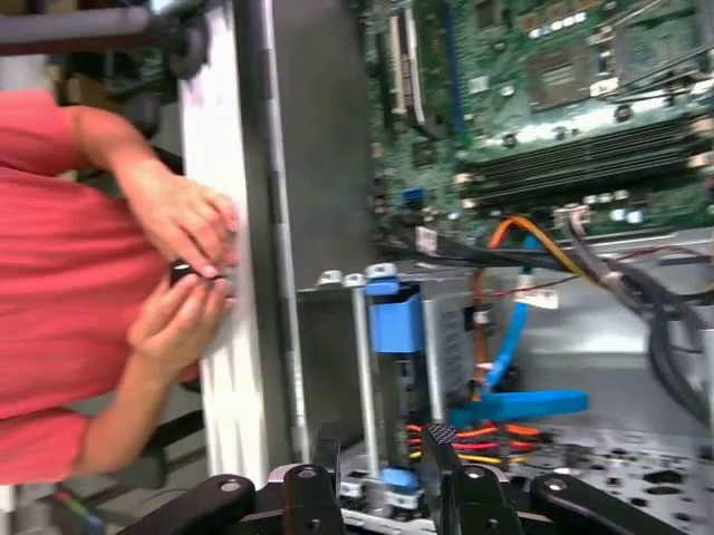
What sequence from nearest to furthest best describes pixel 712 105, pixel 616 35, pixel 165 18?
pixel 712 105
pixel 616 35
pixel 165 18

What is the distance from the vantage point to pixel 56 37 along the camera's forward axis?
521mm

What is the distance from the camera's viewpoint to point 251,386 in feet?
1.717

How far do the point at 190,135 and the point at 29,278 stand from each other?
0.976 ft

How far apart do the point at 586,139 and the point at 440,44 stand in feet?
0.425

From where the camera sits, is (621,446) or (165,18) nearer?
(621,446)

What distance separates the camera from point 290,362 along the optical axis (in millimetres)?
263

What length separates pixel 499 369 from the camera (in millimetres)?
290

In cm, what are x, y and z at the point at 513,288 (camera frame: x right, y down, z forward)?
(11.3, 1.1, 31.4)

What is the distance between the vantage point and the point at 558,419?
0.341 m

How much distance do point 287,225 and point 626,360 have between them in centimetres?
25.6

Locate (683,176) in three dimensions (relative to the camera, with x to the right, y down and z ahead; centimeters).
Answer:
(21.1, -6.1, 28.0)

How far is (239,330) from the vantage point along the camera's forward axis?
0.533m

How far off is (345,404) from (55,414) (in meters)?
0.539

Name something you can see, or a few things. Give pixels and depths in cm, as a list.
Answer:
- outer case wall (318, 201): 30.9 cm

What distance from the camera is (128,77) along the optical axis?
1.987 meters

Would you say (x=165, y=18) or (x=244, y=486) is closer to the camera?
(x=244, y=486)

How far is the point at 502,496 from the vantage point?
102 millimetres
